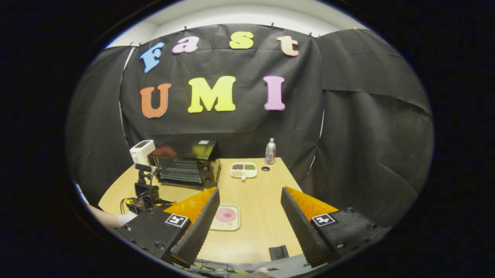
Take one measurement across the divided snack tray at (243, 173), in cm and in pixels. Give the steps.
True size: about 15.8 cm
Edges: (230, 171), (256, 171)
Size in pixels = 256 - 230 = 26 px
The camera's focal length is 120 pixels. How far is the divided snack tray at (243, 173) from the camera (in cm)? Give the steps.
Depth = focal length * true size / size in pixels = 120 * 15.8 / 26 = 72.9 cm
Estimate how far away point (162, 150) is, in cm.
55.5
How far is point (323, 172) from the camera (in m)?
0.94
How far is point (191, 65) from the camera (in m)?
0.70
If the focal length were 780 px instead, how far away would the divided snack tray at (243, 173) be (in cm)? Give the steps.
Depth = focal length * true size / size in pixels = 780 * 15.8 / 26 = 474.0 cm
